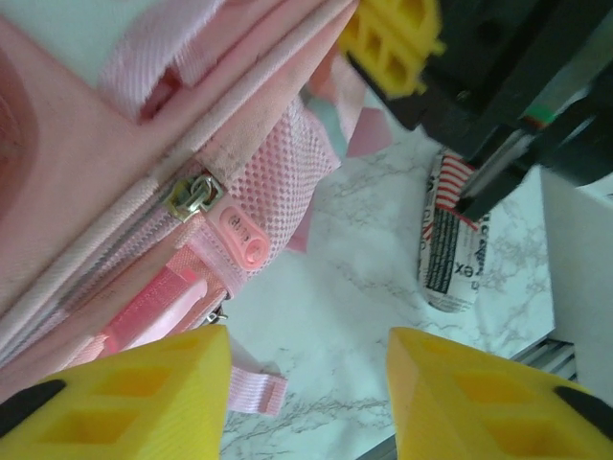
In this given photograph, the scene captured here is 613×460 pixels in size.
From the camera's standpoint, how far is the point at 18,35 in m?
0.092

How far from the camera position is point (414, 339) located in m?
0.081

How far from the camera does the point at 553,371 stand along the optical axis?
0.506 meters

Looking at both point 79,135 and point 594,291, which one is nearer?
point 79,135

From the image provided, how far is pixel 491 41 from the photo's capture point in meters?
0.088

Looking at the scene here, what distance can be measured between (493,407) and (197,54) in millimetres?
99

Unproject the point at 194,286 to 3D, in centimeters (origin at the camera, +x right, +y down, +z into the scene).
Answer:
(-3.5, 1.9, 12.0)

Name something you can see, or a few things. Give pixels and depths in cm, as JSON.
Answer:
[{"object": "small striped container", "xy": [450, 250], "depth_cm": 32.6}]

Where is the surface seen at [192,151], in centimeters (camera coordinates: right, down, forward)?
(-3.0, -2.0, 10.0)

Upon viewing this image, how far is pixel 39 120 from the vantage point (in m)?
0.094

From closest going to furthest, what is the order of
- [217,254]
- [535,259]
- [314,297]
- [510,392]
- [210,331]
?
1. [510,392]
2. [210,331]
3. [217,254]
4. [314,297]
5. [535,259]

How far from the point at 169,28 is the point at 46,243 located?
6.1 cm

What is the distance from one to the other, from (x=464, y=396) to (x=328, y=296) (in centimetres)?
22.4

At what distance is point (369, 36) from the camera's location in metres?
0.120

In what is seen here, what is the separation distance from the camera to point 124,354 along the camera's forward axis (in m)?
0.074

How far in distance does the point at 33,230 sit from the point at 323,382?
232mm

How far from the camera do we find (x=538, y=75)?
8.1 centimetres
